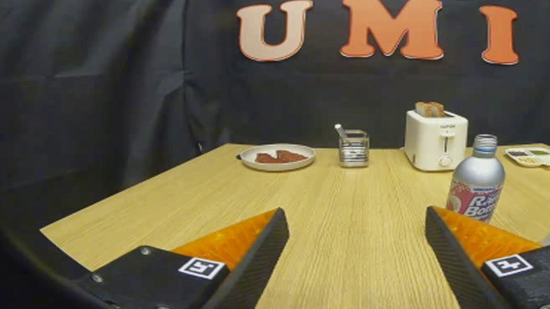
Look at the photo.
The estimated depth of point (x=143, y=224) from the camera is 40.5cm.
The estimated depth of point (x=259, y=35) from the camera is 83.8cm.
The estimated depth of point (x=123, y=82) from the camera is 79.9cm.
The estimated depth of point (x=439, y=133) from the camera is 50.8cm.
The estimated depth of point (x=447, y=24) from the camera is 59.9cm.
